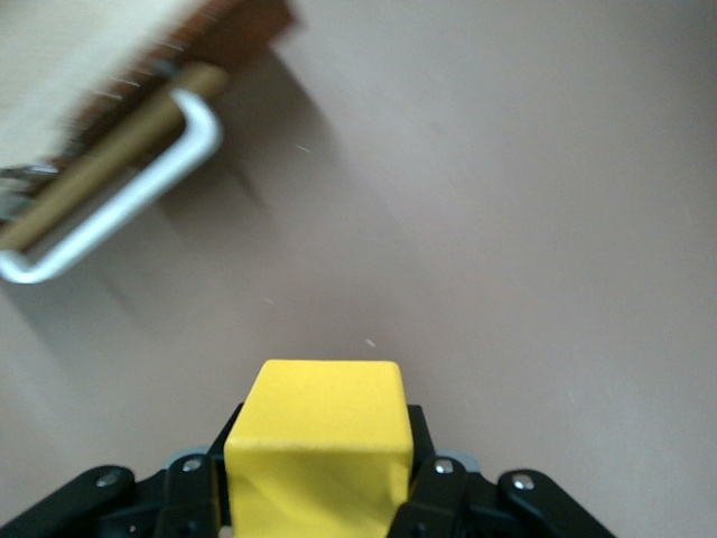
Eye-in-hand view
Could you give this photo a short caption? A robot's wrist camera looks out over a plain surface in a slightly blurred close-up.
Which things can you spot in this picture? Yellow block, black gripper, metal handle, wooden edge, plain grey-beige surface
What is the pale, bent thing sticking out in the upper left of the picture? A metal handle
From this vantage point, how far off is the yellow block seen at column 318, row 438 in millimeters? 116 millimeters.
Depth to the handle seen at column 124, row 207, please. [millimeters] 263 millimeters.
